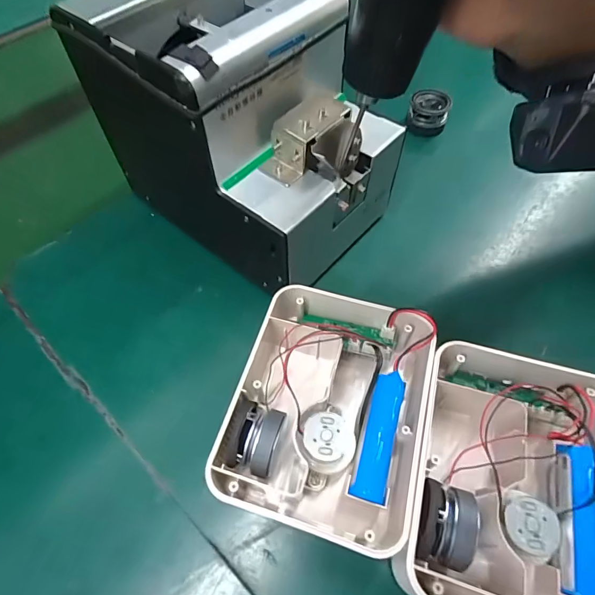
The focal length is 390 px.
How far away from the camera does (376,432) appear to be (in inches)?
8.50

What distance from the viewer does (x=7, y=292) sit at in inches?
11.63

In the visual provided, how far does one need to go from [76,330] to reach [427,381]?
9.43 inches

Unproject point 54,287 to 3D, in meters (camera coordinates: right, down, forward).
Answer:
(-0.184, -0.008, 0.290)

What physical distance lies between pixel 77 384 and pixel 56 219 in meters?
0.161

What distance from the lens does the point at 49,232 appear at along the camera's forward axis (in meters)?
0.325

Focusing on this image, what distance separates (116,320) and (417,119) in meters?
0.323

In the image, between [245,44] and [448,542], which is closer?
[448,542]

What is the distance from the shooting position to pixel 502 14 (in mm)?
161

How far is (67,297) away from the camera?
0.286 metres

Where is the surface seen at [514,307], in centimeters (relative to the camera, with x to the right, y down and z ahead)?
(17.8, 0.8, 32.4)

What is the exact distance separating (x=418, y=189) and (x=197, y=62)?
0.275 m

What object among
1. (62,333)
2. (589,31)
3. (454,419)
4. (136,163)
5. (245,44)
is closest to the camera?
(589,31)

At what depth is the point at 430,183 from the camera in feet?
1.320

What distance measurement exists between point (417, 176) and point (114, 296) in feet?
1.006

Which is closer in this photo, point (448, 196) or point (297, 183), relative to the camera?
point (297, 183)

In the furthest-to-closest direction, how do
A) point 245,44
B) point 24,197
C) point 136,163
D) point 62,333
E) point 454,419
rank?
point 24,197 > point 136,163 > point 62,333 > point 454,419 > point 245,44

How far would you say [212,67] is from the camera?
19.2 centimetres

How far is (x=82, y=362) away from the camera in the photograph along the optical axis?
264 millimetres

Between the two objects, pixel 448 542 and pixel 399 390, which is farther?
pixel 399 390

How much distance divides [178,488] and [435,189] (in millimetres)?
354

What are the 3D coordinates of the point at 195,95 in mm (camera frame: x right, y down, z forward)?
(-50, -98, 192)

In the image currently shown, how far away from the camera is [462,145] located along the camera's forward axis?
0.392 m
